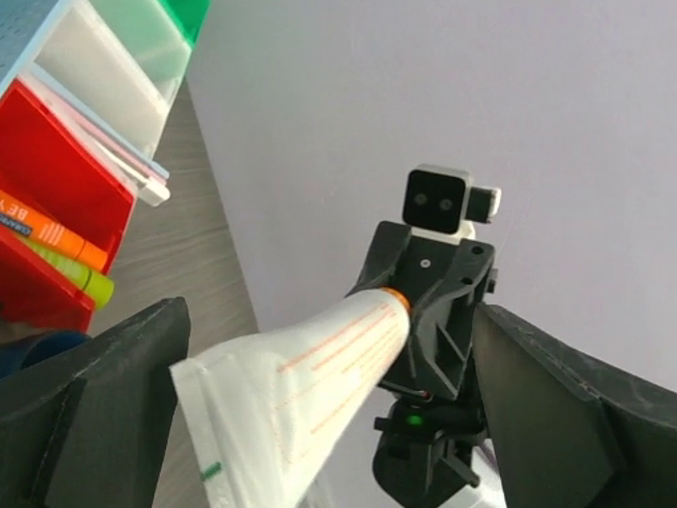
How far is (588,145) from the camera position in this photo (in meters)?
0.684

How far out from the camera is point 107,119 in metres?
0.572

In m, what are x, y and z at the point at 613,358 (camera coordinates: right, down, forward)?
(0.340, 0.129, 0.708)

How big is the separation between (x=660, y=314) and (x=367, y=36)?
1.641ft

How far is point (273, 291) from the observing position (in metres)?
0.831

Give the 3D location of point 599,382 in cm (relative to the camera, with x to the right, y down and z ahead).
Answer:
(4.1, 2.0, 8.9)

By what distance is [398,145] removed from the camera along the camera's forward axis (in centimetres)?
75.3

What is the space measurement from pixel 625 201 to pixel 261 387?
2.215ft

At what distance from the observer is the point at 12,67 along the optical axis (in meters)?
0.404

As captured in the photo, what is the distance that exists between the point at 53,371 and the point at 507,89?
696 mm

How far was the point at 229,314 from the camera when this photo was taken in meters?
0.754

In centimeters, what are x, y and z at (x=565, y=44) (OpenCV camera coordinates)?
(27.1, -24.9, 67.6)

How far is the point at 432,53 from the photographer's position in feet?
2.373

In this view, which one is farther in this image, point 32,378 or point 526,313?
point 526,313

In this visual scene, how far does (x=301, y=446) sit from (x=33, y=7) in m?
0.500

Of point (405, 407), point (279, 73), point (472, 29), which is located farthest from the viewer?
point (279, 73)

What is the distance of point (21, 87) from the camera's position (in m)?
0.413

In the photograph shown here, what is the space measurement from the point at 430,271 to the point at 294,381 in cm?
24.5

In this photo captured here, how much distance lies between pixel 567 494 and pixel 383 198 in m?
0.689

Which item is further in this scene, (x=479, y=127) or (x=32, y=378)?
(x=479, y=127)

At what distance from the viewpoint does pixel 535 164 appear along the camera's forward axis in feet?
2.316

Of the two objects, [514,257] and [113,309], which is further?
[514,257]

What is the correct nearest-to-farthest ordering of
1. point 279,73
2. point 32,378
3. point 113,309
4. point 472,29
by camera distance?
point 32,378 < point 113,309 < point 472,29 < point 279,73
